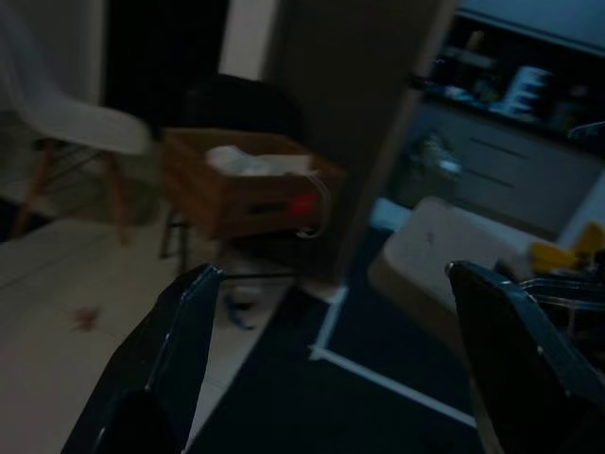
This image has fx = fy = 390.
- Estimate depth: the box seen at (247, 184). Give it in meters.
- Its depth is about 0.866 meters.
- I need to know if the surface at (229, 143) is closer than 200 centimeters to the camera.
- yes
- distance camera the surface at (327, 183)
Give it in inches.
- Looks like 40.8 inches.
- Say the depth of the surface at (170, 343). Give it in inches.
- Estimated at 2.9 inches.
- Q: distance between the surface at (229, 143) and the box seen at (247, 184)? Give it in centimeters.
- I get 26.9 centimeters.
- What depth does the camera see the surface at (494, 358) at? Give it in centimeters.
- I'd say 8.2 centimeters.
